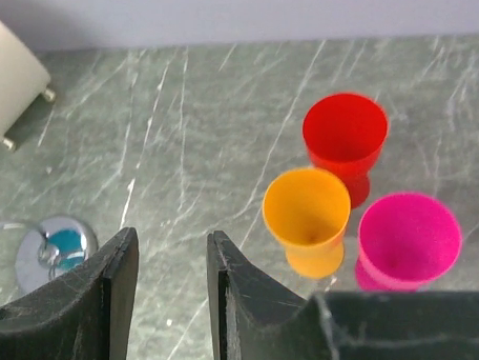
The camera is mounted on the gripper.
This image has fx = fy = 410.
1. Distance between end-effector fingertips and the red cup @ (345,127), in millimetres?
My estimate: 379 millimetres.
